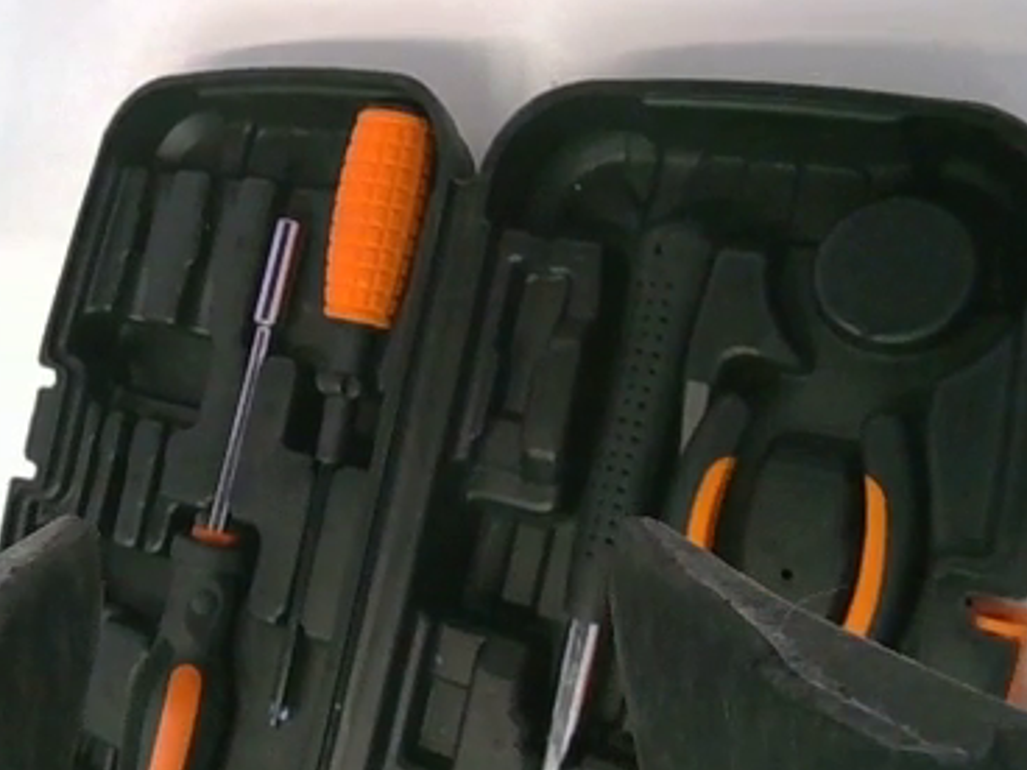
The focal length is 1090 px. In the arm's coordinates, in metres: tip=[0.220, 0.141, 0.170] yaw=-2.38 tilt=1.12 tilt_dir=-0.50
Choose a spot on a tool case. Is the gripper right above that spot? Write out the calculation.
Tool case: pixel (813, 280)
Where the gripper would land: (685, 548)
Offset right in the picture ~ 0.038 m
Offset up in the picture ~ 0.063 m
Picture right, in the arm's axes = (cos(yaw), sin(yaw)) = (cos(-2.38), sin(-2.38)) = (-0.724, -0.690)
Picture up, in the arm's axes = (-sin(yaw), cos(yaw)) = (0.690, -0.724)
Move = offset right * picture right + offset up * picture up = 0.038 * (-0.724, -0.690) + 0.063 * (0.690, -0.724) = (0.016, -0.072) m
New position = tip + move = (0.220, 0.141) + (0.016, -0.072) = (0.236, 0.069) m
Length of the move = sqrt(0.016**2 + (-0.072)**2) = 0.074 m
Lined up (within 0.02 m)? 0.074 >= 0.02, so no
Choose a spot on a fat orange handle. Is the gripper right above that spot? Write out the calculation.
Fat orange handle: pixel (386, 177)
Where the gripper would land: (685, 548)
Offset right in the picture ~ -0.071 m
Offset up in the picture ~ 0.105 m
Picture right, in the arm's axes = (cos(yaw), sin(yaw)) = (cos(-2.38), sin(-2.38)) = (-0.724, -0.690)
Picture up, in the arm's axes = (-sin(yaw), cos(yaw)) = (0.690, -0.724)
Move = offset right * picture right + offset up * picture up = -0.071 * (-0.724, -0.690) + 0.105 * (0.690, -0.724) = (0.124, -0.027) m
New position = tip + move = (0.220, 0.141) + (0.124, -0.027) = (0.344, 0.114) m
Length of the move = sqrt(0.124**2 + (-0.027)**2) = 0.127 m
Lined up (within 0.02 m)? 0.127 >= 0.02, so no
